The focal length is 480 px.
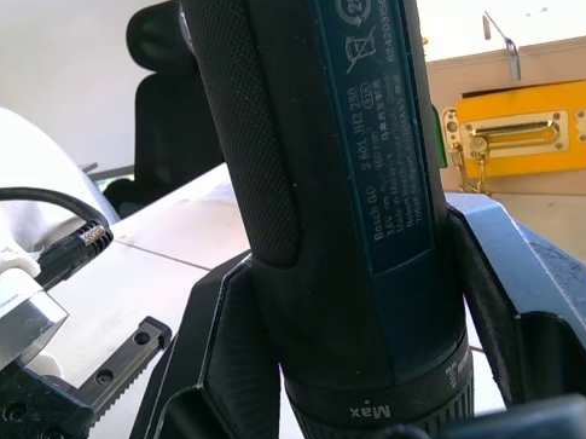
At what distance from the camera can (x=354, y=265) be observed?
67 mm

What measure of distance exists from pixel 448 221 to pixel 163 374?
0.049 meters

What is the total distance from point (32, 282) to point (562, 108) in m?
0.347

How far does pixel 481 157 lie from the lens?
1.228 ft

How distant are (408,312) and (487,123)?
1.086ft

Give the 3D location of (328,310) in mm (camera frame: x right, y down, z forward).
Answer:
(5, 14, 71)

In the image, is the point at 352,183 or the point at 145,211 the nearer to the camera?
the point at 352,183

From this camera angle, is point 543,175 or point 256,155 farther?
point 543,175

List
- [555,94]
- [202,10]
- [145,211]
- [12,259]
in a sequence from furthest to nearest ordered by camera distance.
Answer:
[145,211]
[555,94]
[12,259]
[202,10]

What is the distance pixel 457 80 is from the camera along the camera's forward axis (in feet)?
1.185

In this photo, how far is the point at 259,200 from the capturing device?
68 mm

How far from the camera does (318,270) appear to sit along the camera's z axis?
0.068 metres

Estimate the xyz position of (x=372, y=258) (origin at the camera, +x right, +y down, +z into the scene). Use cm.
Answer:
(1.1, 0.6, 6.7)

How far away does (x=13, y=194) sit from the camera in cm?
18.7

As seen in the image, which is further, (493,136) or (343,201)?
(493,136)

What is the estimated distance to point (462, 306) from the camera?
0.266ft

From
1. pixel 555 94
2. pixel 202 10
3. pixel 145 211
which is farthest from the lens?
pixel 145 211

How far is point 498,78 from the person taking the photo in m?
0.343

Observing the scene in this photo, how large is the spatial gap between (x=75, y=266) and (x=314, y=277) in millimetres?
108

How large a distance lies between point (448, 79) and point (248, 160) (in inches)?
13.40

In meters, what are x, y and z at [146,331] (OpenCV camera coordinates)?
(-0.056, 0.043, 0.183)

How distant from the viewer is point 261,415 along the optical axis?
7.6cm
